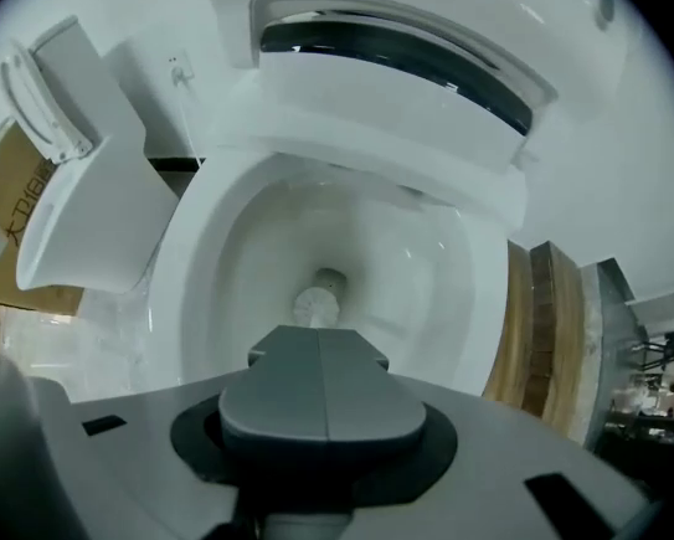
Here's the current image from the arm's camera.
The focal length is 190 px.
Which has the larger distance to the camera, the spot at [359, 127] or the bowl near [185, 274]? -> spot at [359, 127]
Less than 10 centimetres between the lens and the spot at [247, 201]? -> No.
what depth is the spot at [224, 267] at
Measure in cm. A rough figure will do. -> 21
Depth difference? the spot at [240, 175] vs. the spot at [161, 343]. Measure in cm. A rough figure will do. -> 6
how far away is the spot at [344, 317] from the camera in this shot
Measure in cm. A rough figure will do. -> 38
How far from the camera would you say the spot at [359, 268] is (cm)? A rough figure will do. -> 37
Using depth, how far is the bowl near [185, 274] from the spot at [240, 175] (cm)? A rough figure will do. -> 12
